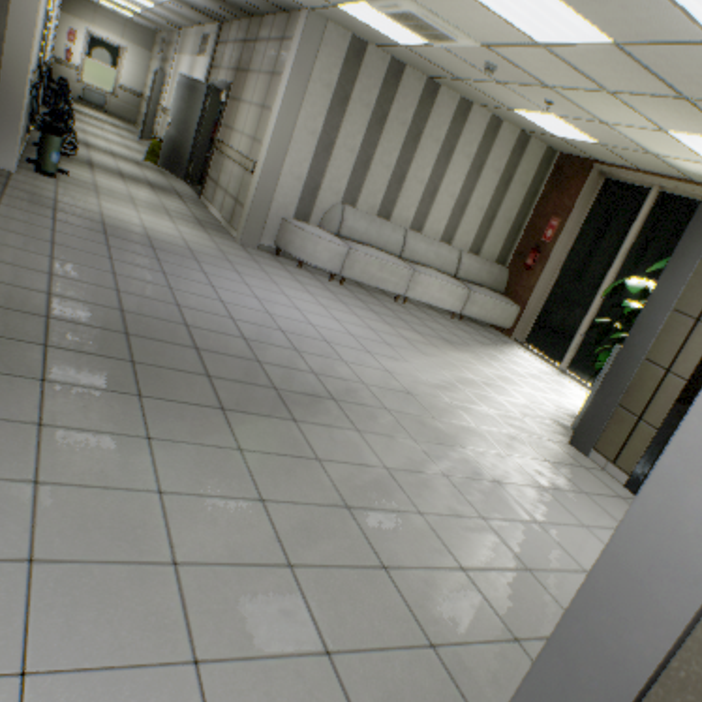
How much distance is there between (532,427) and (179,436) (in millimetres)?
3974

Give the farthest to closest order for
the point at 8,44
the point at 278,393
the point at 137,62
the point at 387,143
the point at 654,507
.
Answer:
the point at 137,62
the point at 387,143
the point at 8,44
the point at 278,393
the point at 654,507

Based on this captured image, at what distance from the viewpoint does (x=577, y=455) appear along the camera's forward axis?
5.76 meters

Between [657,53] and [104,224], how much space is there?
594cm

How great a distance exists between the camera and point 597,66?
575 cm

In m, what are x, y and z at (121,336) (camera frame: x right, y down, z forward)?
(-1.60, -0.07, 4.41)

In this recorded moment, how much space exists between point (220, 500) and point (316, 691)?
1.15 meters

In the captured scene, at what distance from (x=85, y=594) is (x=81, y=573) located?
0.35 feet

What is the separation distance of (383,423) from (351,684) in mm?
2690

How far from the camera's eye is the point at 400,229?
34.1 ft

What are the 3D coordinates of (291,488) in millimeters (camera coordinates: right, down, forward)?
(-314, 766, 3234)

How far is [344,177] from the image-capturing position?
32.4ft

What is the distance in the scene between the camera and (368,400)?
16.5 ft

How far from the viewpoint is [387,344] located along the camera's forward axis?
23.4 ft

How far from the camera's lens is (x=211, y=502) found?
113 inches

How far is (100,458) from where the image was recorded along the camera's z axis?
2.89 meters

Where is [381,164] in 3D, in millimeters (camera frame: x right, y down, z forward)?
(538, -2909, 10015)

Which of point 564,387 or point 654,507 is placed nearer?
point 654,507

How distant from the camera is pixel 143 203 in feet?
31.9

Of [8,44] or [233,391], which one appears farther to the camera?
[8,44]

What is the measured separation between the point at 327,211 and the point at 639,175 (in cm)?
488

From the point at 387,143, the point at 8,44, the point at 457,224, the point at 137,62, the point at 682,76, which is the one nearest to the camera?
the point at 682,76

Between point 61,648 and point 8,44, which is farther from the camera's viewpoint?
point 8,44
